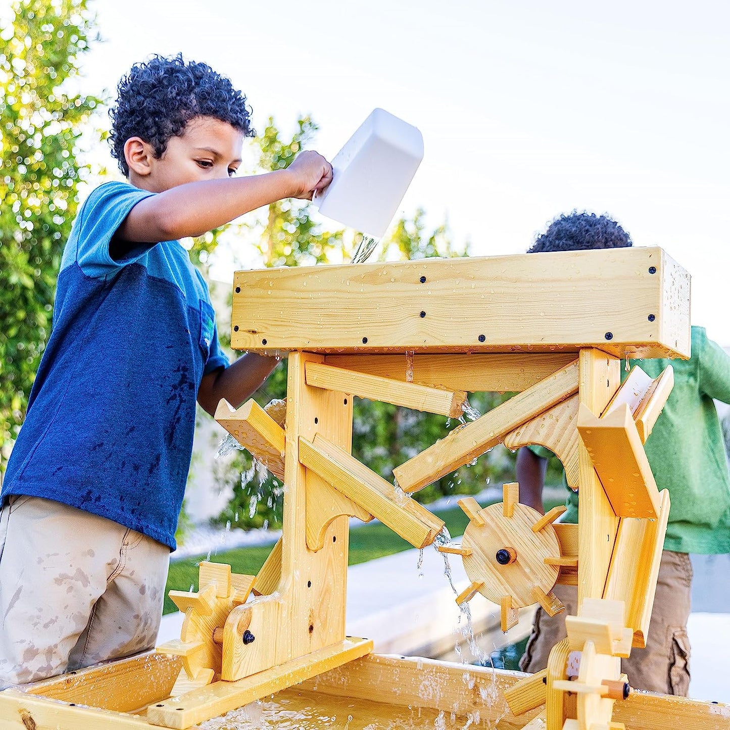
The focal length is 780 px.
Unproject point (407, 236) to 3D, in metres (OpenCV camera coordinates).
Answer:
(0.42, -1.27, 7.75)

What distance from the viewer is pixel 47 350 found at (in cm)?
136

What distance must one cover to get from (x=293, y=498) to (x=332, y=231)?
4733 millimetres

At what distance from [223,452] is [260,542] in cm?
440

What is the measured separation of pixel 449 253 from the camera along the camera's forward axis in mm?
7820

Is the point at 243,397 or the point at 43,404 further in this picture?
the point at 243,397

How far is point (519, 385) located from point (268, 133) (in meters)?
4.77

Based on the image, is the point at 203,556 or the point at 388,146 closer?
the point at 388,146

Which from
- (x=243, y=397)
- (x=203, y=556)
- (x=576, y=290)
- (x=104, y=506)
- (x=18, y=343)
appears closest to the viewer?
(x=576, y=290)

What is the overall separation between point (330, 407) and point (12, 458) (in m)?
0.55

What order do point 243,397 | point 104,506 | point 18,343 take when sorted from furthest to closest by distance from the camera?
point 18,343
point 243,397
point 104,506

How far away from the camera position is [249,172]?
5613 millimetres

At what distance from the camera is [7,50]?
131 inches

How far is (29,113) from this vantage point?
3455mm

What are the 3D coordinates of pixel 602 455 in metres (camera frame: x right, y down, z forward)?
(0.30, 0.11, 0.99)

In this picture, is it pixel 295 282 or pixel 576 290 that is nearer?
pixel 576 290

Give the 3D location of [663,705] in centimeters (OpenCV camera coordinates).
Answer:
(45, 51, 118)

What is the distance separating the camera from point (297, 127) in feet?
17.9

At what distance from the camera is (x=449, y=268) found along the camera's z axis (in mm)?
1164

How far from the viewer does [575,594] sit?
6.66ft

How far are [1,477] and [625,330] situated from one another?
2.85 metres

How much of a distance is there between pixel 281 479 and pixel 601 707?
0.65m

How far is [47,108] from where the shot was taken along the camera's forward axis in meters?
3.50
